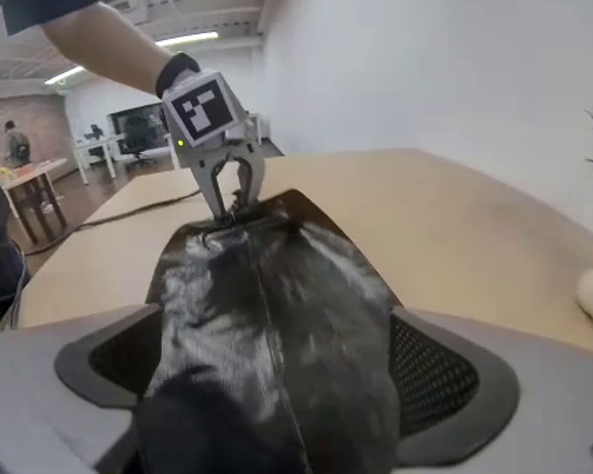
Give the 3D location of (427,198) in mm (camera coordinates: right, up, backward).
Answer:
(259, 68, -372)

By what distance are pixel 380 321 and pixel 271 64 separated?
139.72 inches

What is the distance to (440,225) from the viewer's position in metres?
0.293

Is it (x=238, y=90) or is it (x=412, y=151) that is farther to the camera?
(x=238, y=90)

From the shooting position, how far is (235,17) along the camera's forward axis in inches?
99.28

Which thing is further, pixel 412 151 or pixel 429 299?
pixel 412 151

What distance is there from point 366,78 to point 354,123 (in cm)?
28.6

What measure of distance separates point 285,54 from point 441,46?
2145mm

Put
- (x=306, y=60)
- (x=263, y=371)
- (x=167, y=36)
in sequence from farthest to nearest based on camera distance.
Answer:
(x=167, y=36)
(x=306, y=60)
(x=263, y=371)

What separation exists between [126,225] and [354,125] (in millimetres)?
1251

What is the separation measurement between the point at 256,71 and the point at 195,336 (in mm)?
4830

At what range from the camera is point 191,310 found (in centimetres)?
17.5

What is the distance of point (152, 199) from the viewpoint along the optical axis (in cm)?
38.4

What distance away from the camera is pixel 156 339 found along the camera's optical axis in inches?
2.86

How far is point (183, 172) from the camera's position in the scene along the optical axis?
52.6 centimetres

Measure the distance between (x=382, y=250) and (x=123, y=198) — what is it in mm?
540

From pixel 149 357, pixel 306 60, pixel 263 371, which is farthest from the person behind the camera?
pixel 306 60

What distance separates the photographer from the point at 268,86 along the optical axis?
288.2 centimetres

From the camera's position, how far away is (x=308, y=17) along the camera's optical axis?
1159 millimetres

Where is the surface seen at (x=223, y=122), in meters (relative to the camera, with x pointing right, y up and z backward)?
(-0.082, 0.128, -0.201)

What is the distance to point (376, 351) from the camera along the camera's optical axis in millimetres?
153

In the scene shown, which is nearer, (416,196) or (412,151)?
(416,196)

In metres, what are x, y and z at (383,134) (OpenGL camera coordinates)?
(0.444, 0.494, -0.922)
